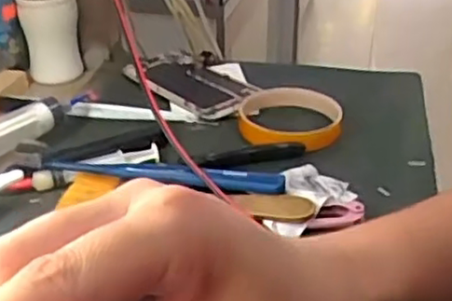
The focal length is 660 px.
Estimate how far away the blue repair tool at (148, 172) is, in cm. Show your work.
Opposite edges: (43, 165), (284, 186)
Physical span across the view ~ 16.4 cm
Span in the image = sqrt((284 - 43)**2 + (186 - 165)**2) = 242 px
Distance = focal length * physical span / span in the image = 660 * 16.4 / 242 = 44.7 cm
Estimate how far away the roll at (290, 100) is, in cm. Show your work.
Opposite edges: (237, 109), (342, 121)
Physical span across the view ~ 8.5 cm
Span in the image = sqrt((342 - 237)**2 + (121 - 109)**2) = 106 px
Distance = focal length * physical span / span in the image = 660 * 8.5 / 106 = 52.9 cm
